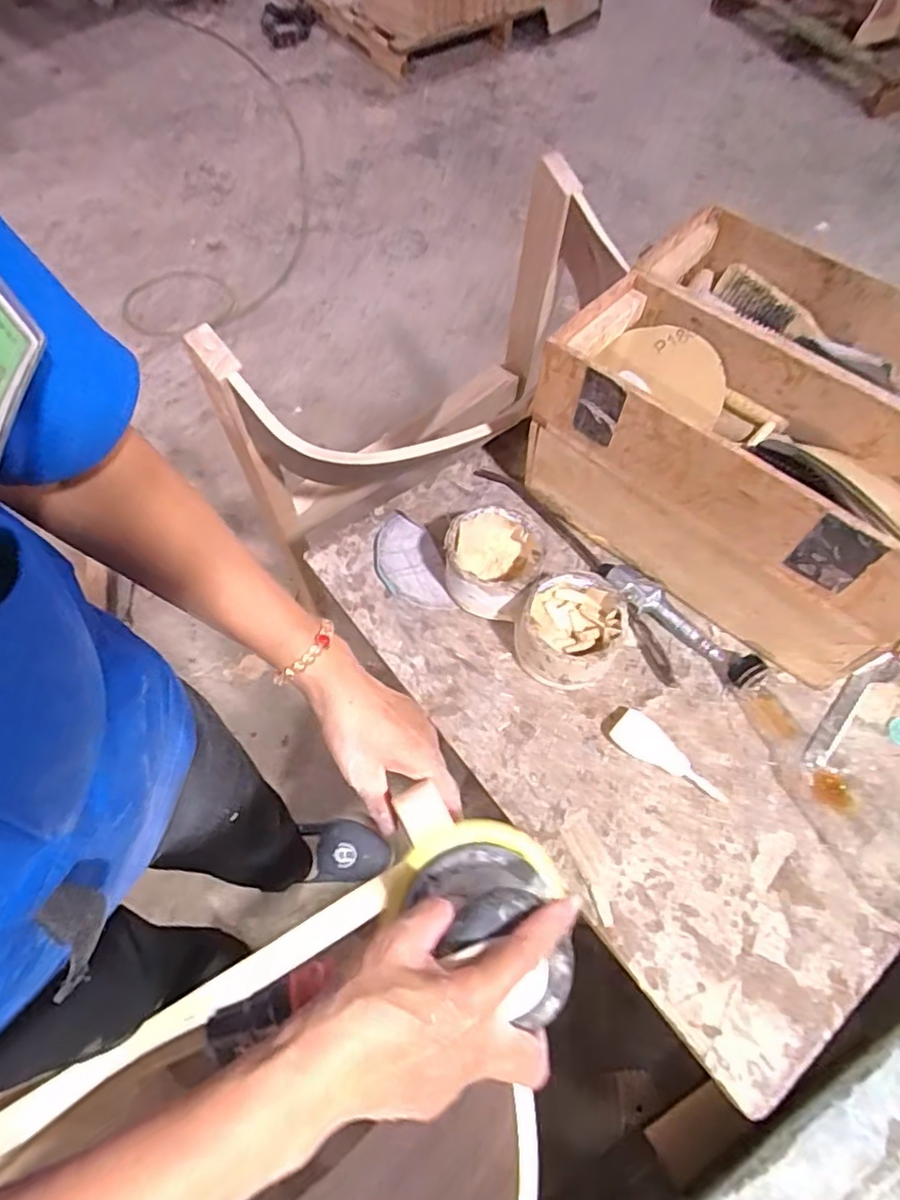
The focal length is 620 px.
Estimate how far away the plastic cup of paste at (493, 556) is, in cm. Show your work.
Opposite edges: (493, 506), (493, 621)
Actual span ≈ 10.1 cm
Span in the image = 621 - 506 = 115 px
Distance = focal length × actual span / span in the image = 620 × 10.1 / 115 = 54.5 cm
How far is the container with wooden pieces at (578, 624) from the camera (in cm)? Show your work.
Opposite edges: (570, 572), (570, 690)
Actual span ≈ 9.8 cm
Span in the image = 690 - 572 = 118 px
Distance = focal length × actual span / span in the image = 620 × 9.8 / 118 = 51.5 cm
